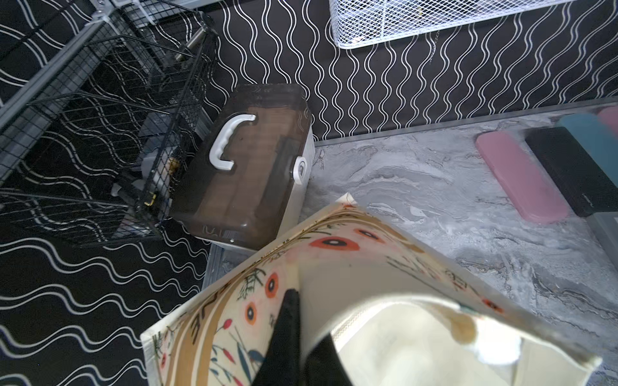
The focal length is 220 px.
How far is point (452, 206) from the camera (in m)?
0.481
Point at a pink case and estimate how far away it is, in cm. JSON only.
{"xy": [537, 200], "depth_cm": 44.9}
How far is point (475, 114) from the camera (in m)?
0.596
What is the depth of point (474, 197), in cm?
48.2
